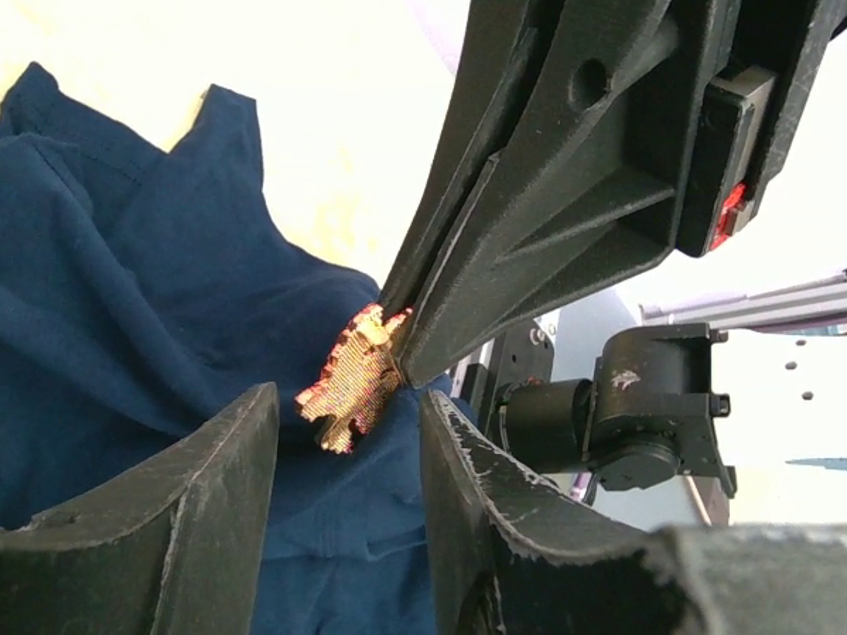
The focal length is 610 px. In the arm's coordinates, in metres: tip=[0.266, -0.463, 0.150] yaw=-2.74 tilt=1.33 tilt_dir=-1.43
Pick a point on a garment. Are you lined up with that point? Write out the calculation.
Garment: at (43, 287)
Spot straight below the gripper: (348, 398)
Error right in the picture ≈ -0.047 m
Error up in the picture ≈ 0.040 m
Picture right, in the arm's axes = (cos(yaw), sin(yaw)) = (cos(-2.74), sin(-2.74)) = (-0.920, -0.391)
Picture up, in the arm's axes = (-sin(yaw), cos(yaw)) = (0.391, -0.920)
Move = error right * picture right + error up * picture up = -0.047 * (-0.920, -0.391) + 0.040 * (0.391, -0.920) = (0.059, -0.018) m
Target = tip + move = (0.266, -0.463) + (0.059, -0.018) = (0.325, -0.481) m
Length of the move = sqrt(0.059^2 + (-0.018)^2) = 0.062 m
Lined up (within 0.02 m)? 0.062 >= 0.02, so no
